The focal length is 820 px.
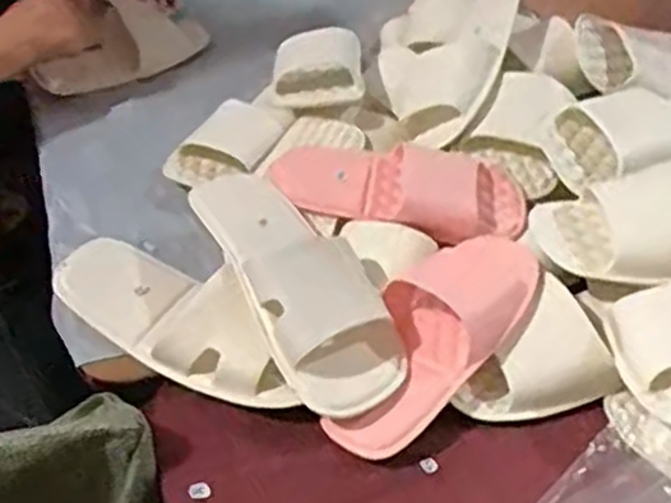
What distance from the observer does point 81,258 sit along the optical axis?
2.527 ft

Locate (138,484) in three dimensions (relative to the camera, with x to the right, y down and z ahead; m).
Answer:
(-0.151, 0.178, 0.614)

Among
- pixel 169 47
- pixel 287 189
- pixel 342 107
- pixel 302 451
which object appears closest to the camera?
pixel 302 451

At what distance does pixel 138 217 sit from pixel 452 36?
0.417m

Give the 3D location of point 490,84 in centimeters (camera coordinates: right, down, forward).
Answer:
(16.2, -17.4, 87.9)

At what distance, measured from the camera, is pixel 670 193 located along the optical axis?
728mm

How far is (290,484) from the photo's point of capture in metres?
0.604

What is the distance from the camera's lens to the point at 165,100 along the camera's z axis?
105.9 cm

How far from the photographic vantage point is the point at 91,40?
1029 mm

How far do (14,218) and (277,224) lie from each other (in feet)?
1.600

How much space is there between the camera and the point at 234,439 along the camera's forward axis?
2.104 ft

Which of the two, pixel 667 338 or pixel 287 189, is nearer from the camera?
pixel 667 338

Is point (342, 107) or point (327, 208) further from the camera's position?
point (342, 107)

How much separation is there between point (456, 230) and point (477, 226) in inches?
0.82

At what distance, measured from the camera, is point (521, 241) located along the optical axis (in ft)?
2.590

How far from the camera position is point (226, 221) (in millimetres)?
742

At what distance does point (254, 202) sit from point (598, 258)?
1.013ft

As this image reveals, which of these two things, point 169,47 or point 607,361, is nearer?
point 607,361

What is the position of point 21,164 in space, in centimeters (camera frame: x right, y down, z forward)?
(-39.4, -10.9, 101.5)

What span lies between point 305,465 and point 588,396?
0.247 m

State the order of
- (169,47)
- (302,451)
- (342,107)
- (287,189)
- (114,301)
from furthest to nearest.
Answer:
(169,47) > (342,107) > (287,189) > (114,301) > (302,451)

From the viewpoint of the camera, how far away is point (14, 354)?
3.521 ft

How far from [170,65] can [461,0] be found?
0.392m
